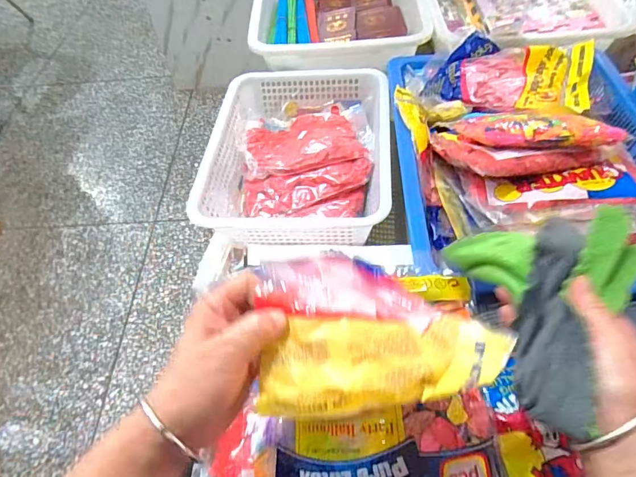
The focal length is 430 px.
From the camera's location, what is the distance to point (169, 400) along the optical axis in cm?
25.8

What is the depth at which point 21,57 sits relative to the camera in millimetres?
2306

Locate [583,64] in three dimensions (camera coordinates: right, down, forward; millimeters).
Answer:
(424, -278, 698)

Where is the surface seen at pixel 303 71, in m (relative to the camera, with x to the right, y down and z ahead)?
(-0.030, -0.322, 0.822)

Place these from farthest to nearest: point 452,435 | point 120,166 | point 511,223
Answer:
1. point 120,166
2. point 511,223
3. point 452,435

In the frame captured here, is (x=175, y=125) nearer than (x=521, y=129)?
No

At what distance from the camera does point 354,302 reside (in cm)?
31.8

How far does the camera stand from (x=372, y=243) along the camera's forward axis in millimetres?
695

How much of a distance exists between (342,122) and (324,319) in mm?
580

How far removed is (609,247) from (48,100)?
7.752 ft

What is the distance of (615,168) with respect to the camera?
0.526m

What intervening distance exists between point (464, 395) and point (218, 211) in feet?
1.441

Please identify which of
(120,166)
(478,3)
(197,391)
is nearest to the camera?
(197,391)

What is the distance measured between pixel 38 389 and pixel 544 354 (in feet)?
4.088

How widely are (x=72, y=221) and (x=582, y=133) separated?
1542 mm

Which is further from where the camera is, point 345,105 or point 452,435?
point 345,105

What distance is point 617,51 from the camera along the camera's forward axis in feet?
2.770

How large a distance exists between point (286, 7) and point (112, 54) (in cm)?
162.6

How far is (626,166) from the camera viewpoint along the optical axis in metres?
0.526

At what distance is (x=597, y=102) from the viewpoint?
2.324ft

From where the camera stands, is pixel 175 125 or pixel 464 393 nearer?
pixel 464 393

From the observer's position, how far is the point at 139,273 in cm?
134.1

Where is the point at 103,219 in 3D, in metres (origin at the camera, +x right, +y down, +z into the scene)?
(-0.763, -0.068, 1.492)
